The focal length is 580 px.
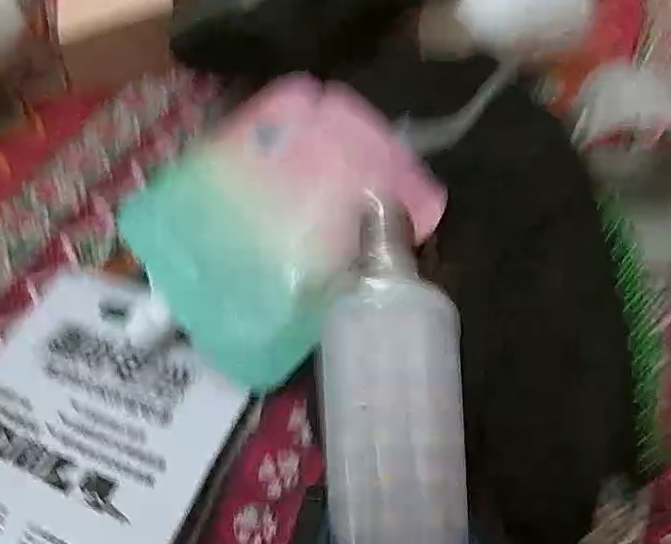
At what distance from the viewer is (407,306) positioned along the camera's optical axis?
111 mm

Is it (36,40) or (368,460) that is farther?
(36,40)

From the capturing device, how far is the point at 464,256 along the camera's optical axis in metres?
0.145

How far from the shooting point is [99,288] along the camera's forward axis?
18.0cm

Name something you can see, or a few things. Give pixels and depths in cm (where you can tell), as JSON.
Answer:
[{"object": "pouch", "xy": [271, 230]}, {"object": "metal screw cap", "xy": [383, 236], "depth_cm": 12.7}]

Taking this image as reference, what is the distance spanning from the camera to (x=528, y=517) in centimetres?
12.2

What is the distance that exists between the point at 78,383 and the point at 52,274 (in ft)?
0.160

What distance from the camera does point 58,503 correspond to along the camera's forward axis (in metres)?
0.135

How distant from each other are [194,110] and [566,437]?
0.194 metres

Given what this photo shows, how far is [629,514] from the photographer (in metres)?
0.134

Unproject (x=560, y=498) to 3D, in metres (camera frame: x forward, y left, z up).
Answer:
(0.122, -0.052, -0.052)

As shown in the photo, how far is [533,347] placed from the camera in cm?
13.3

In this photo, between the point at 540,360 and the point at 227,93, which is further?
the point at 227,93

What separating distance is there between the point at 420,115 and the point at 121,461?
130 millimetres

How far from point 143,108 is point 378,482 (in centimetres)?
20.4

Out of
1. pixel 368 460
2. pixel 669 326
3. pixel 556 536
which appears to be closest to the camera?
pixel 368 460

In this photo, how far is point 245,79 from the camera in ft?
0.673

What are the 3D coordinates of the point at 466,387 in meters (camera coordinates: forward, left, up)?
(0.132, -0.031, -0.027)
